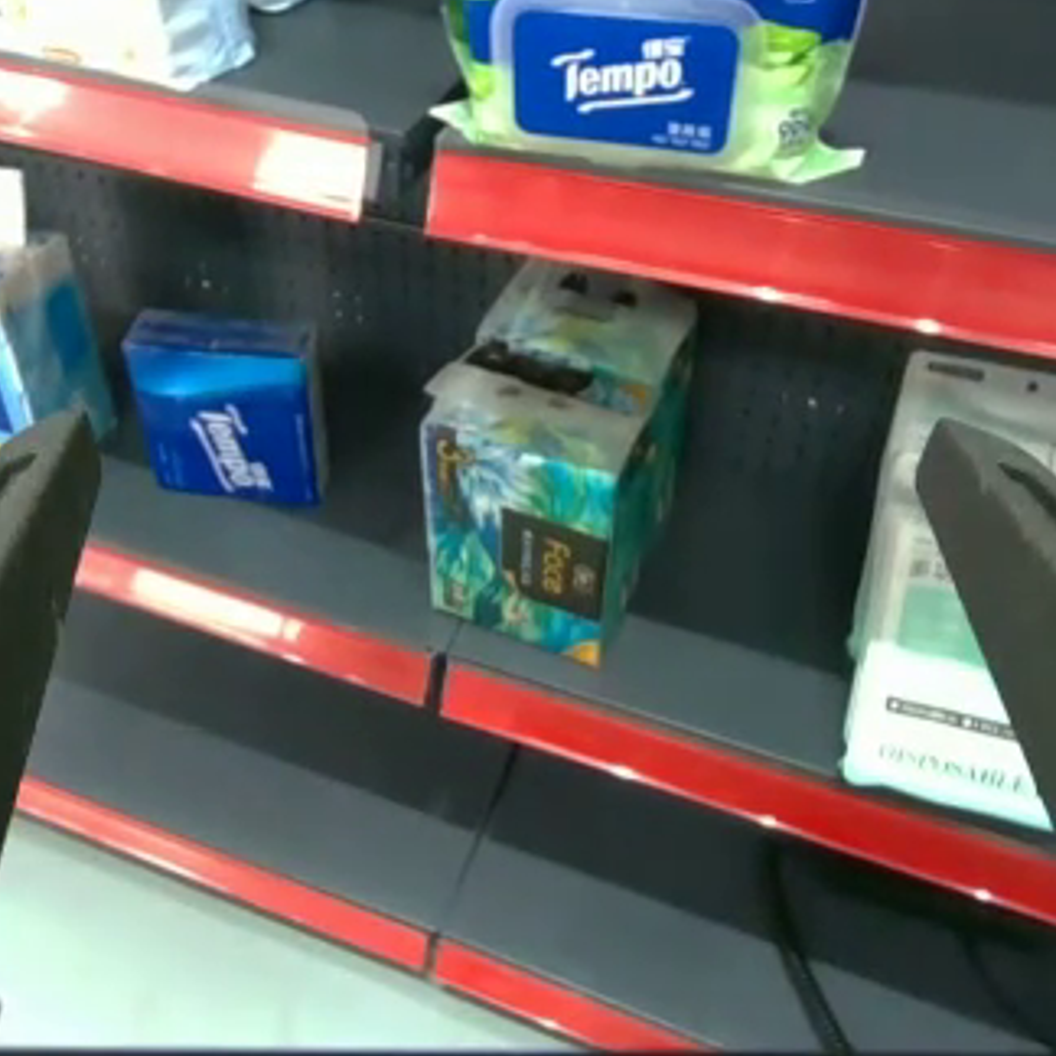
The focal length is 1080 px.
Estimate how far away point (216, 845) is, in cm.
103.8
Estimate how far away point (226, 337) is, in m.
0.81
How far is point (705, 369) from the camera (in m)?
0.86
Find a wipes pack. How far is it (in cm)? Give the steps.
Location: (650, 44)
Edges: (450, 35), (851, 47)
Apparent size = √((851 − 450)² + (47 − 35)²) = 401 px
Actual size ≈ 16.7 cm
Depth = focal length × actual size / apparent size = 1080 × 16.7 / 401 = 45.0 cm
